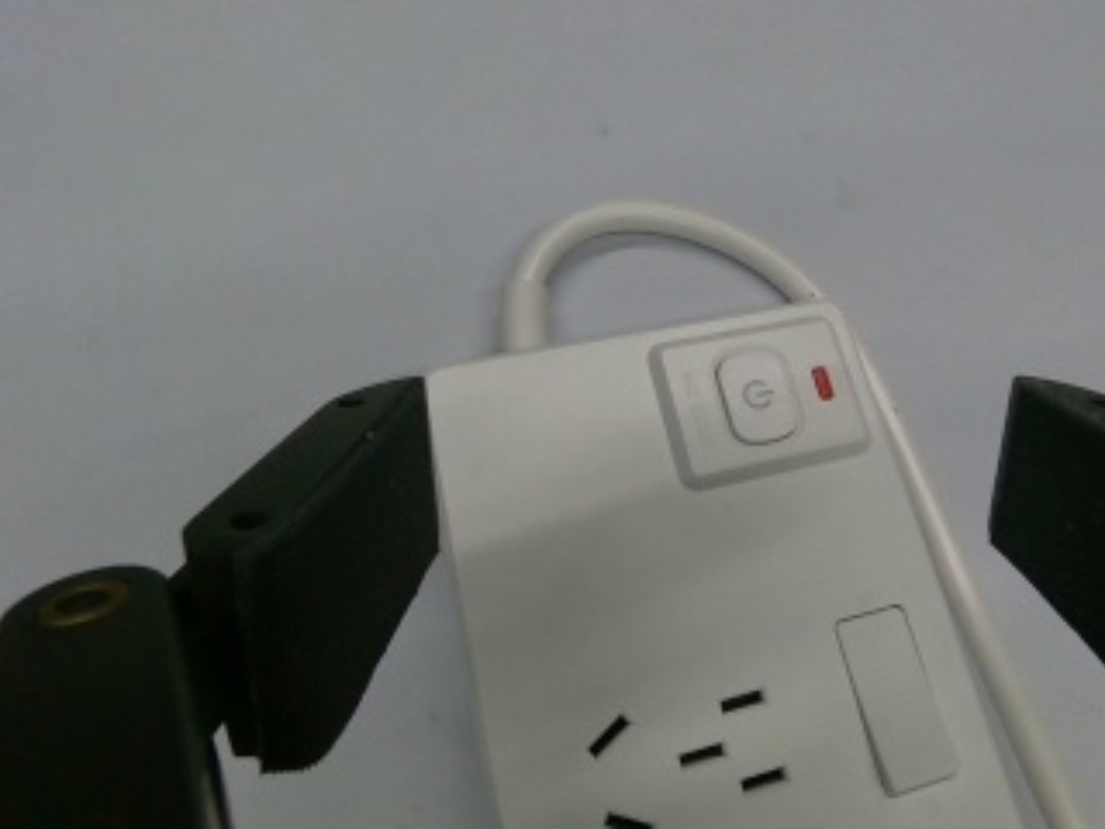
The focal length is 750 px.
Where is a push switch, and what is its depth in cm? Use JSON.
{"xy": [761, 402], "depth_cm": 14.2}
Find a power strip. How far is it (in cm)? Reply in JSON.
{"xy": [723, 682], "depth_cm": 12.7}
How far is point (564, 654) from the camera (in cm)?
12.5
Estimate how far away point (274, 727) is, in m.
0.069
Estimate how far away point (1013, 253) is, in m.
0.191
